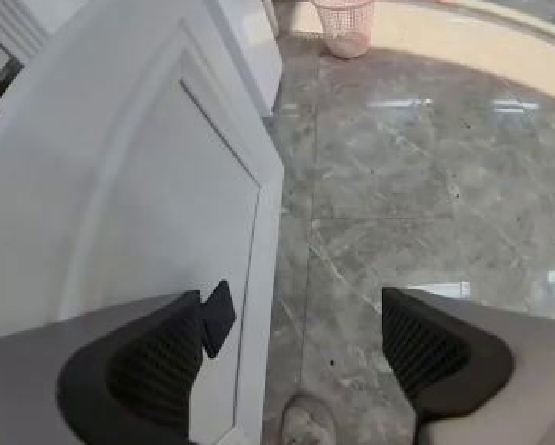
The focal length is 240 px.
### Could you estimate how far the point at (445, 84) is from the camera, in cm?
Approx. 68.0 centimeters.

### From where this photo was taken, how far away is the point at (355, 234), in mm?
Approx. 636 millimeters.

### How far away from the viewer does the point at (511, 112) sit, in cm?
Approx. 57.3 centimeters.

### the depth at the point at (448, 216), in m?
Approx. 0.570 meters.

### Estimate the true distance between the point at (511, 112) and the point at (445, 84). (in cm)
Approx. 27.6 centimeters.

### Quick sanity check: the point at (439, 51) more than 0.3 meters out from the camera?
Yes.

